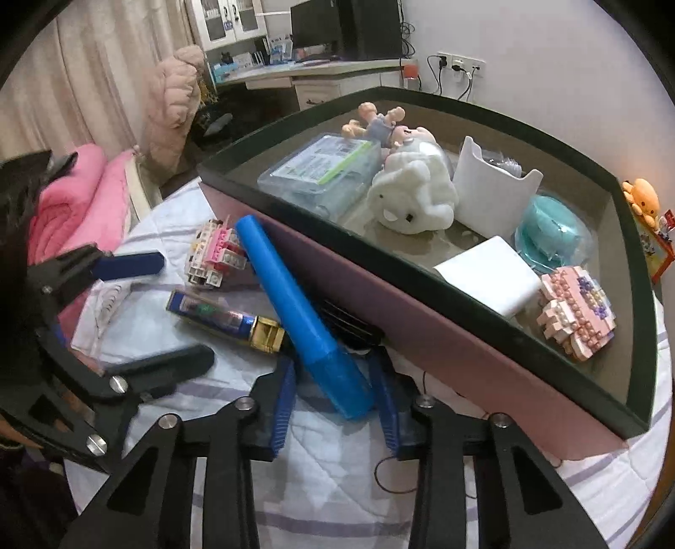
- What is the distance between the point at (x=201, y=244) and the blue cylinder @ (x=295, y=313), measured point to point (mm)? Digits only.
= 81
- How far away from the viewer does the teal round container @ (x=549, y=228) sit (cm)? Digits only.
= 11
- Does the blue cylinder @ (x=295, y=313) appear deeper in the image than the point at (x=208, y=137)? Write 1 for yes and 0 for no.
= 0
